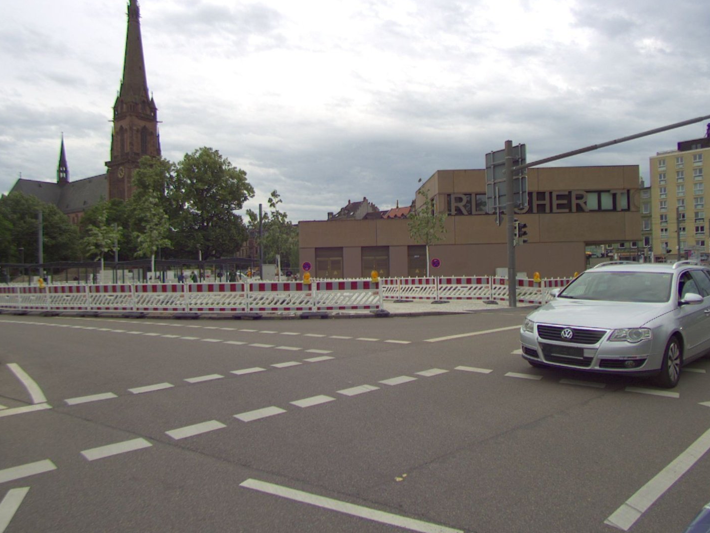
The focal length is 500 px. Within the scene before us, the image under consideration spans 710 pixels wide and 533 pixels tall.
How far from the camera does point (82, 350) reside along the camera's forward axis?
874 centimetres

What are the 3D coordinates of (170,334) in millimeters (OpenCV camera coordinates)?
(-4220, 1500, 11109)

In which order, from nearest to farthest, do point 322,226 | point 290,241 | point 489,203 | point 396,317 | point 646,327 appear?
point 646,327, point 396,317, point 489,203, point 290,241, point 322,226

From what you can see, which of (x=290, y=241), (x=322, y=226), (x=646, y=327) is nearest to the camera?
(x=646, y=327)

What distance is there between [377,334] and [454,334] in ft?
5.25

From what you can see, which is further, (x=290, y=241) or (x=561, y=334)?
(x=290, y=241)

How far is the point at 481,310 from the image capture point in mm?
17645

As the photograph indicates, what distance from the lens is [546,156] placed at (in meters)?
18.4

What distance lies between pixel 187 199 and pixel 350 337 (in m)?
68.8

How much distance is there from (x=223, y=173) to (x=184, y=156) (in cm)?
659

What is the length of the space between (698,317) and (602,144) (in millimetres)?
12047

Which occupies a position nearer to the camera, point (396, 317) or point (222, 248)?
point (396, 317)

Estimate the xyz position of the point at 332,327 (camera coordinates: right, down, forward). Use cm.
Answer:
(-57, 143, 1216)

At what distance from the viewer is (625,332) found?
6.25 meters

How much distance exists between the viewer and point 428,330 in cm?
1144

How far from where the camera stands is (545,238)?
32.7 meters

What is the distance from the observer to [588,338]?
6268mm

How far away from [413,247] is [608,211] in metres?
12.5

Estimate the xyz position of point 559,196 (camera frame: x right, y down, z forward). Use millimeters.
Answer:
(13060, -4313, 32929)

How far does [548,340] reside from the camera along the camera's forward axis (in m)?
6.37

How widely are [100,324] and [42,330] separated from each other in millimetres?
1694

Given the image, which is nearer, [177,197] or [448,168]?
[448,168]

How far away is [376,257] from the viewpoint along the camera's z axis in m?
32.6
